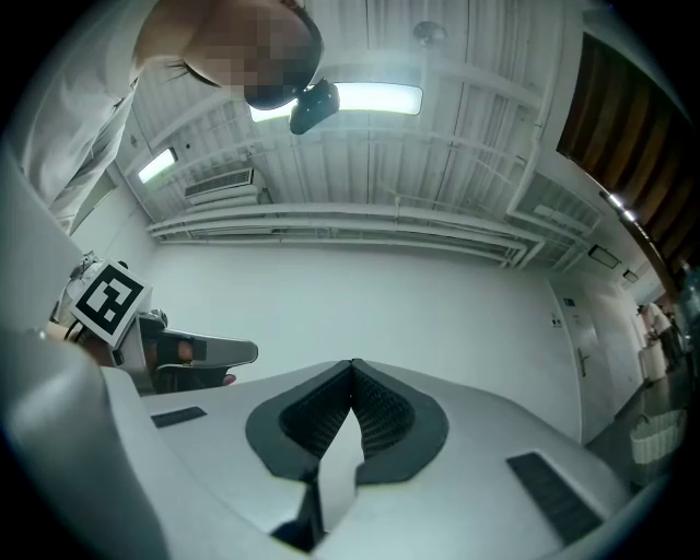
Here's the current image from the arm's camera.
Prompt: From where the camera stands, is point <452, 340> or point <252, 242> closer? Reply in plain English.
Response: That would be point <452, 340>.

Prompt: Say which is nearer to the lens: point <446, 354> or point <489, 292>. Reply in plain English.
Response: Point <446, 354>, I think.

Prompt: Judge whether point <342, 212> lies more than 2 meters away from the camera. Return a boolean.
Response: False

Prompt: Quick one: depth of point <322, 130>? Reply in plain English.
Response: 0.99 meters or so.

Prompt: What depth does the camera see point <459, 211> at? Reply in plain English.
Response: It's roughly 1.49 meters from the lens.

Prompt: Between point <342, 212> and point <252, 242>, what's the distance? Reply in plain English.
Response: 1.24 meters

Prompt: Now find how far point <452, 340> is from point <322, 130>. Reply in plain English.
Response: Roughly 1.89 meters.

